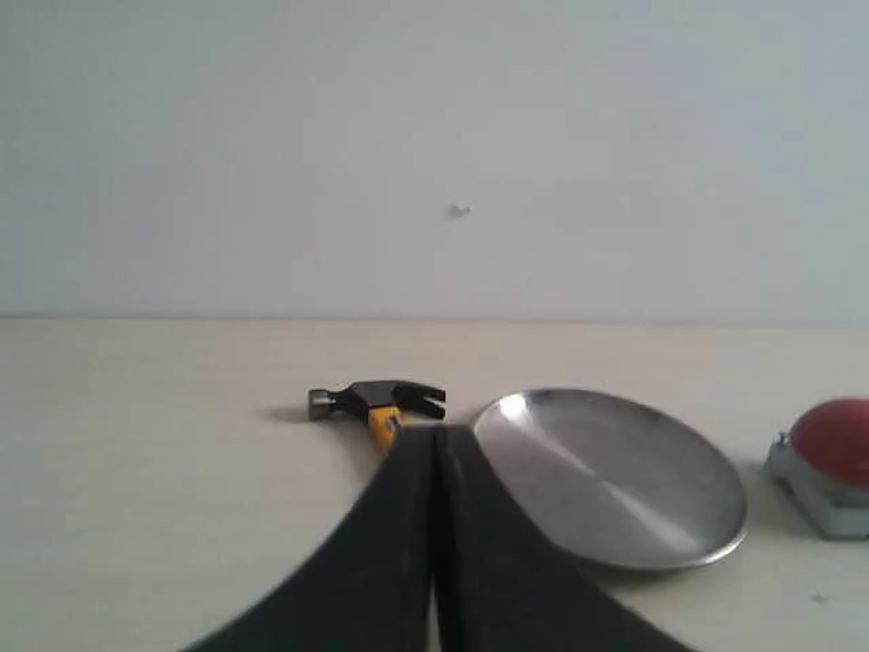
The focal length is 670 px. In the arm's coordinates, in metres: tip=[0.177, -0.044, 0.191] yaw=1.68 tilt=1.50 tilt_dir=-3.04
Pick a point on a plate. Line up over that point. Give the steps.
Plate: pixel (611, 477)
Spot straight below the gripper: below the picture
Offset right in the picture ≈ 0.159 m
Offset up in the picture ≈ 0.300 m
Picture right, in the arm's axes = (cos(yaw), sin(yaw)) = (cos(1.68), sin(1.68)) = (-0.109, 0.994)
Picture up, in the arm's axes = (-sin(yaw), cos(yaw)) = (-0.994, -0.109)
Move = offset right · picture right + offset up · picture up = 0.159 · (-0.109, 0.994) + 0.300 · (-0.994, -0.109) = (-0.316, 0.125) m
Goal = tip + move = (0.177, -0.044) + (-0.316, 0.125) = (-0.139, 0.081) m
Distance to move = √((-0.316)² + 0.125²) = 0.340 m
Lined up before the move (within 0.02 m)? 0.340 ≥ 0.02, so no
